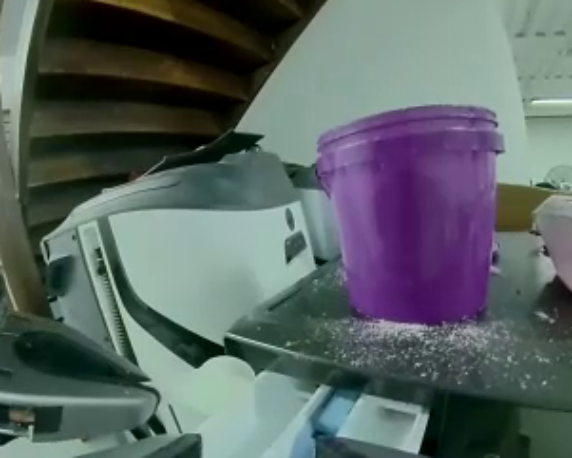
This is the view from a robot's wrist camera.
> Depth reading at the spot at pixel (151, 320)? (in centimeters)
50.8 cm
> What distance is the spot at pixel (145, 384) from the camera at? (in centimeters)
15.1 cm
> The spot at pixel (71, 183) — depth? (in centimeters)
129.9 cm
